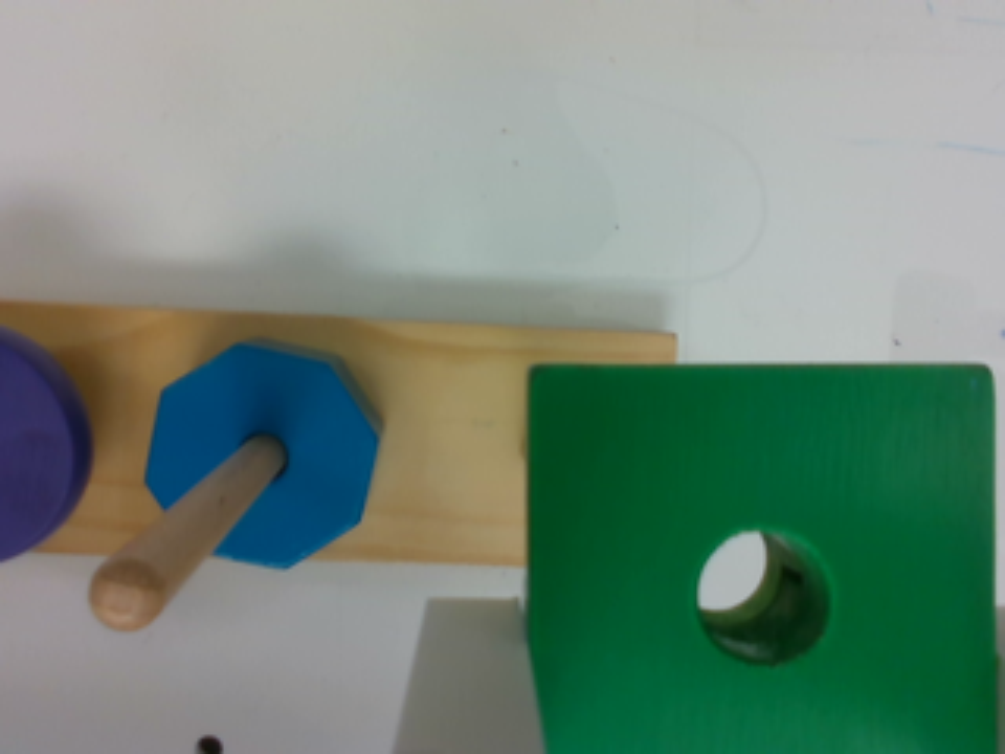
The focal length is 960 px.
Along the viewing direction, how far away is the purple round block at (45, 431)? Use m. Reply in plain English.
From where the picture was taken, the purple round block at (45, 431) is about 0.294 m away.

